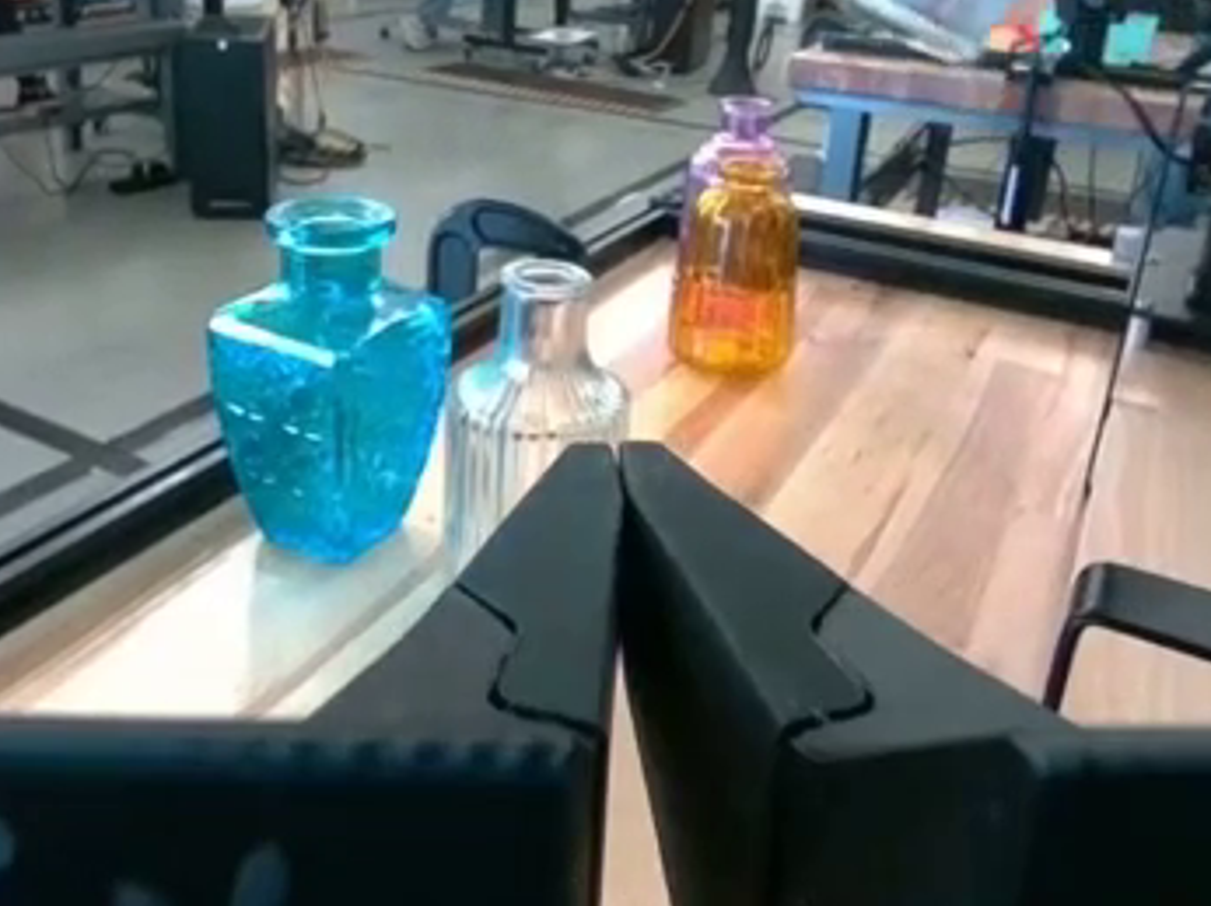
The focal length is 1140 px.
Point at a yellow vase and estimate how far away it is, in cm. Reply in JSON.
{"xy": [743, 225], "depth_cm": 58.2}
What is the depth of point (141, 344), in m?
2.931
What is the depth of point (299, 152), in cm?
453.3
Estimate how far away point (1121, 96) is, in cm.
165.4
